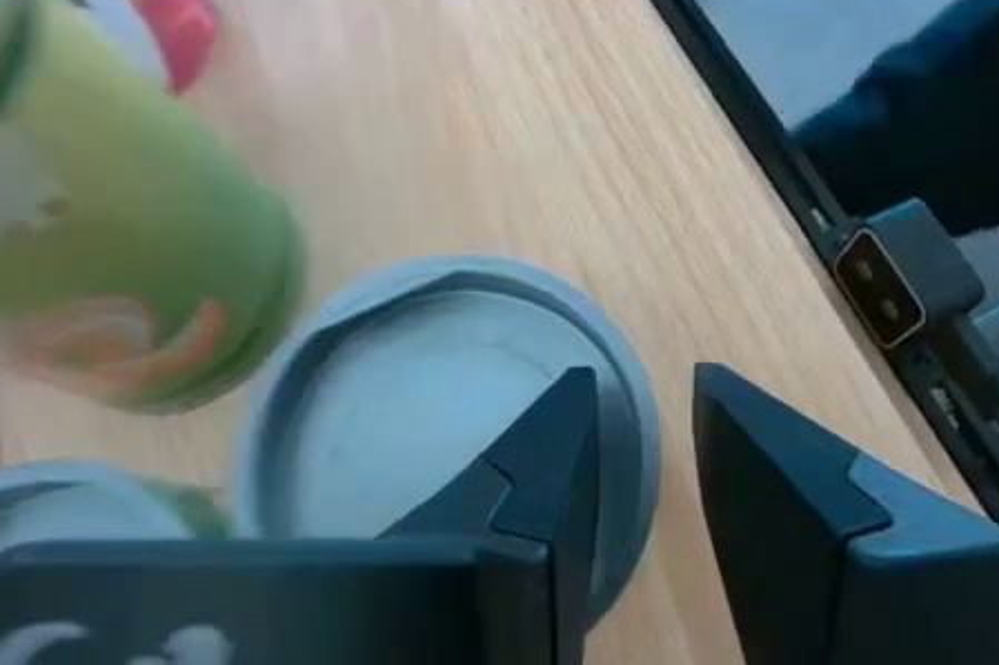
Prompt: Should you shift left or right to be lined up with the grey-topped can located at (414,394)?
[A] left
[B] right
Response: [A]

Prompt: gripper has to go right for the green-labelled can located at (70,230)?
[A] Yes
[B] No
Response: [B]

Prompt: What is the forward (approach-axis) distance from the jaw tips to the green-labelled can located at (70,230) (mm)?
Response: 13 mm.

